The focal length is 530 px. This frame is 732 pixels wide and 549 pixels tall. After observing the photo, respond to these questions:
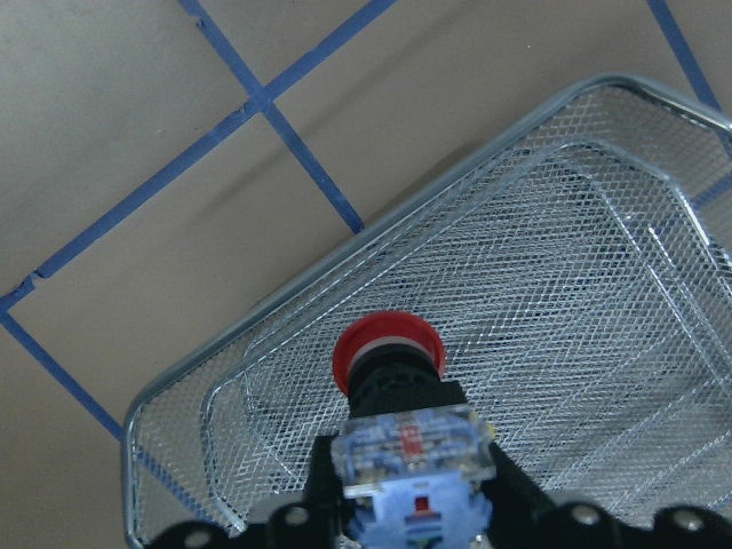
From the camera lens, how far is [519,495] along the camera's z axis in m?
0.115

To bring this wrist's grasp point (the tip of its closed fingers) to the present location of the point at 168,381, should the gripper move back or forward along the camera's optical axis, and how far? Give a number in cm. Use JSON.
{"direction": "forward", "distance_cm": 6.4}

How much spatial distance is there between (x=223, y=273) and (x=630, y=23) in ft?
1.025

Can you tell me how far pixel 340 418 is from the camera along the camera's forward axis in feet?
1.251

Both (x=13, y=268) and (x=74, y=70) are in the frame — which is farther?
(x=13, y=268)

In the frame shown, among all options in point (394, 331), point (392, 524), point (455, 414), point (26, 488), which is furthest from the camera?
point (26, 488)

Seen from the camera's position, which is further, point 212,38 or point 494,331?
point 494,331

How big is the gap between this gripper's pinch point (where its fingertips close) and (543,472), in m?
0.276

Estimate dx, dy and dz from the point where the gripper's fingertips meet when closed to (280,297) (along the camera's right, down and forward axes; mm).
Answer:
(-47, -48, 55)

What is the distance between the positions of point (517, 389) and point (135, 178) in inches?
11.79

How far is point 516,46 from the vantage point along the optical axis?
0.337 metres

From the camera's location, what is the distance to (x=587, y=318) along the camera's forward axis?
373 millimetres

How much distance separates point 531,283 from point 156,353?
27.1 cm

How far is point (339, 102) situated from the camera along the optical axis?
342mm

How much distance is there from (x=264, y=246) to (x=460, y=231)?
0.134 m

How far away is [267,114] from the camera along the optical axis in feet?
1.126

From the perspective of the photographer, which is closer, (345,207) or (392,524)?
(392,524)

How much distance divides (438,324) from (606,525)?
26.7 centimetres

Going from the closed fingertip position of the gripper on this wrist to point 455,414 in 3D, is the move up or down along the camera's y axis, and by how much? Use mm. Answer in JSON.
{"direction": "up", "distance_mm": 22}

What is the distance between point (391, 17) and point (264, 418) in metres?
0.282

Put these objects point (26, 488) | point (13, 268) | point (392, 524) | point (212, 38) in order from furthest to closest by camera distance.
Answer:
point (26, 488) > point (13, 268) > point (212, 38) > point (392, 524)

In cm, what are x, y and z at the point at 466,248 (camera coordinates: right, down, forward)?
(6.6, -1.8, 36.1)

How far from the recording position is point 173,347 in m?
0.383

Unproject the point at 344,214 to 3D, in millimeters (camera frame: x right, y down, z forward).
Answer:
(-16, -41, 362)

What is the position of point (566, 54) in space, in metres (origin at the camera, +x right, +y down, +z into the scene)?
(0.127, -0.141, 0.339)

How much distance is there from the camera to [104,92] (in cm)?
33.6

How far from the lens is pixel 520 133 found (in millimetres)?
195
